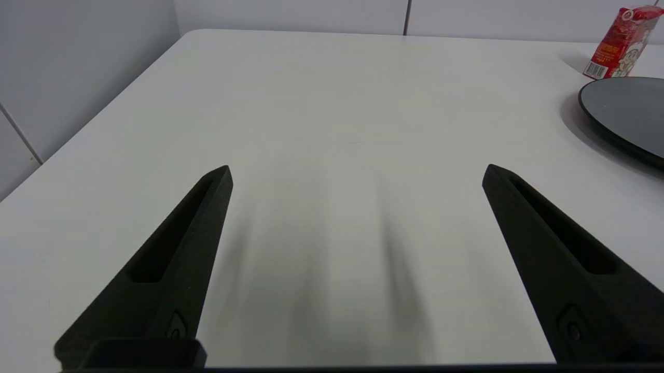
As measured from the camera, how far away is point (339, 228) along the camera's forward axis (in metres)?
0.248

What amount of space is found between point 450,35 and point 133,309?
0.649m

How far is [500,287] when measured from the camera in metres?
0.214

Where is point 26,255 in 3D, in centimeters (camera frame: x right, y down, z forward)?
(-20.7, 4.3, 22.2)

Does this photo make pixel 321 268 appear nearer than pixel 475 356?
No

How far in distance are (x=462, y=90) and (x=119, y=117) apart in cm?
40.4

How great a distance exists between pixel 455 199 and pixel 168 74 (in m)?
0.392

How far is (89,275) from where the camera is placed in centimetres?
21.1

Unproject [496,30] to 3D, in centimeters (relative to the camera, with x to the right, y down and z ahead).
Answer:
(27.9, -28.2, 58.3)

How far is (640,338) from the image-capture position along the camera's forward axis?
63mm

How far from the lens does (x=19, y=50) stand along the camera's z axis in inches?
11.11

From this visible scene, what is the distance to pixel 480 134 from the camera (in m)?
0.351

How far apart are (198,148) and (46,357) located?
19.3 centimetres

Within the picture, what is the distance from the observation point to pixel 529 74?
475 mm

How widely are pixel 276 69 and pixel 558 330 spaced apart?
450 millimetres

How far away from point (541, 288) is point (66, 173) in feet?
1.149

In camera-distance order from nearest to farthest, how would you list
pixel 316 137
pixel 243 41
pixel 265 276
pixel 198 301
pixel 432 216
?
1. pixel 198 301
2. pixel 265 276
3. pixel 432 216
4. pixel 316 137
5. pixel 243 41

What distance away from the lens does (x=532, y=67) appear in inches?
19.48

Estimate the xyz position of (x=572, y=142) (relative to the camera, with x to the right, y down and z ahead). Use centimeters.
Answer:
(24.6, -5.1, 34.6)

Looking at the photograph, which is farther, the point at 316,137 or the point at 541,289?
the point at 316,137

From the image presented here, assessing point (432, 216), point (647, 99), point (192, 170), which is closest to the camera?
point (432, 216)

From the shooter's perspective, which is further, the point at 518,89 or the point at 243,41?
the point at 243,41

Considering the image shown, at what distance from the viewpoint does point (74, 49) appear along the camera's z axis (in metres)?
0.341
